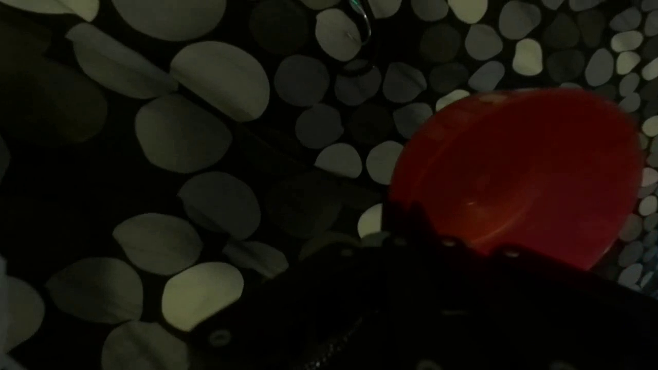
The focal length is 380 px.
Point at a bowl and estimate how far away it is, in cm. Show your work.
Location: (525, 169)
Endpoints: (402, 152), (638, 188)
Size in pixels = sqrt((638 - 402)^2 + (188 - 152)^2) = 239 px
Actual size: about 10.8 cm
Depth = focal length * actual size / size in pixels = 380 * 10.8 / 239 = 17.2 cm
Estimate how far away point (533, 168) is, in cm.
18.7
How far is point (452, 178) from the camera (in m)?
0.184
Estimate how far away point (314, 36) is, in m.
0.349
